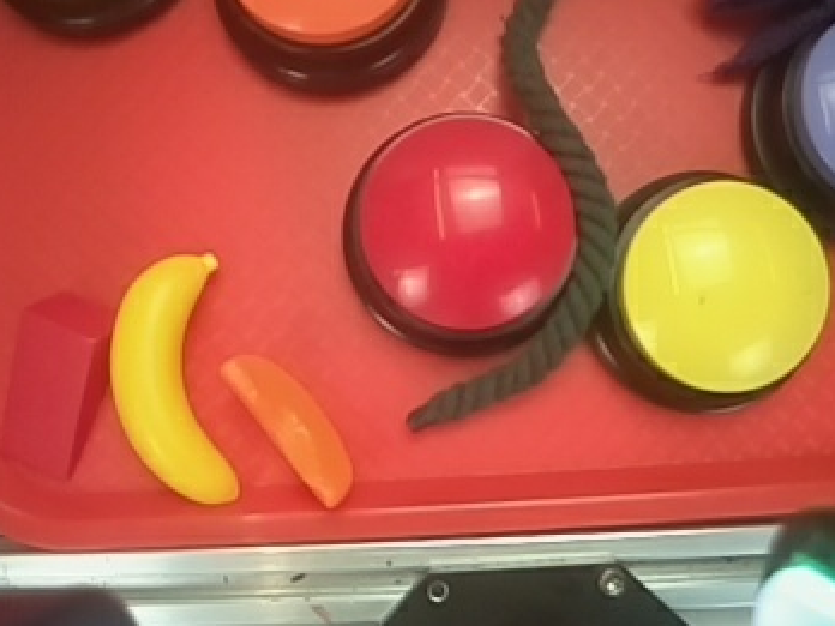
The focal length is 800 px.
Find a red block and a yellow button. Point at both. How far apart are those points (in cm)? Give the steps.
Red block: pixel (56, 382), depth ~ 27.3 cm
Yellow button: pixel (721, 284), depth ~ 26.6 cm
Offset in the image plane ~ 23.2 cm
Depth offset = 27.3 - 26.6 = 0.7 cm
Total distance = sqrt(offset in the image plane**2 + depth offset**2) = sqrt(23.2**2 + 0.7**2) = 23.2 cm
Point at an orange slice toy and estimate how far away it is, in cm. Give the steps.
Location: (286, 428)
Edges: (242, 355), (348, 493)
Size in the image = sqrt((348 - 242)**2 + (493 - 355)**2) = 174 px
True size ~ 6.0 cm
Distance = focal length * true size / size in the image = 800 * 6.0 / 174 = 27.6 cm
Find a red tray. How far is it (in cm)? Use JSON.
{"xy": [457, 464], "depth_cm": 29.0}
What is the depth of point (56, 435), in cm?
27.6
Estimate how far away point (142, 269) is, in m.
0.288
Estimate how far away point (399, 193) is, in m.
0.261
